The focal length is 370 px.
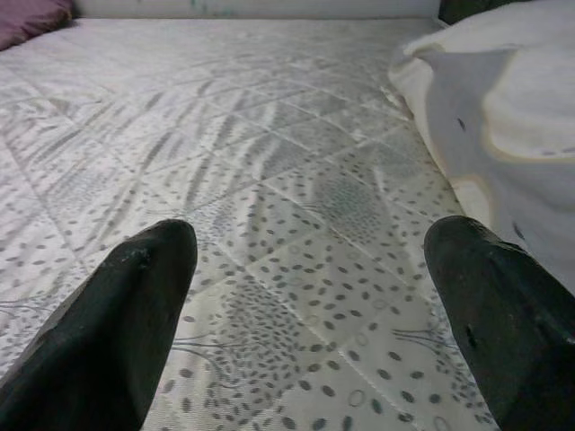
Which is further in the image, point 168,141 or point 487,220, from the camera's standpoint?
point 168,141

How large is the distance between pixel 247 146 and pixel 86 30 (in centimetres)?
95.1

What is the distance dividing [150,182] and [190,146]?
9.3 centimetres

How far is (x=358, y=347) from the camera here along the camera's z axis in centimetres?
24.6

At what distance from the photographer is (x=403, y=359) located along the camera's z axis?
0.788 ft

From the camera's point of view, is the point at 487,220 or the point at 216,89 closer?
the point at 487,220

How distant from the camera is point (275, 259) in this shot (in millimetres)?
312

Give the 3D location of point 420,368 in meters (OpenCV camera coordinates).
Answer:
(0.084, 0.099, 0.236)

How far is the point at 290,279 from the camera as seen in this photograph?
293 mm

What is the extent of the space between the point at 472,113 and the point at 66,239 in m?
0.387

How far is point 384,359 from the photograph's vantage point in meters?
0.240

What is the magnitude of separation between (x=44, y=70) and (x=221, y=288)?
0.769 meters

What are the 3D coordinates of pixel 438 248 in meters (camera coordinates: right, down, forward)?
(0.038, 0.008, 0.094)

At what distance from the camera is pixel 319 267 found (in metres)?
0.306

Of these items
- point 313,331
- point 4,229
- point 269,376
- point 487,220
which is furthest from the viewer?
point 4,229

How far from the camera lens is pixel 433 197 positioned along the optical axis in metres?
0.400

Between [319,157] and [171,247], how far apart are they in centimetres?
38.9

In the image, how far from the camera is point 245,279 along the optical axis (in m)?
0.292

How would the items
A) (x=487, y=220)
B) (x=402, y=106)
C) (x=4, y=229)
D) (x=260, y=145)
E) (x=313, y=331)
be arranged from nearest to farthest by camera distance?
(x=313, y=331)
(x=487, y=220)
(x=4, y=229)
(x=260, y=145)
(x=402, y=106)

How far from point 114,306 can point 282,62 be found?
826 millimetres

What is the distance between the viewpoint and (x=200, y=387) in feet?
0.729

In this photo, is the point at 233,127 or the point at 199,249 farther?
the point at 233,127

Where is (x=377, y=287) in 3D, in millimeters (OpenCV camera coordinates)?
(70, 58, 292)
